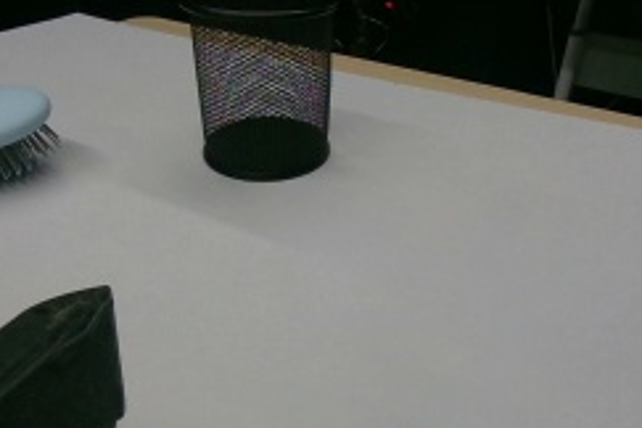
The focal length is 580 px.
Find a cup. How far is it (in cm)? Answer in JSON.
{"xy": [260, 17], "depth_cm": 29.0}
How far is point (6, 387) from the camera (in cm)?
6.0
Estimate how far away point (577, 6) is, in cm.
157.0
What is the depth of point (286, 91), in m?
0.321
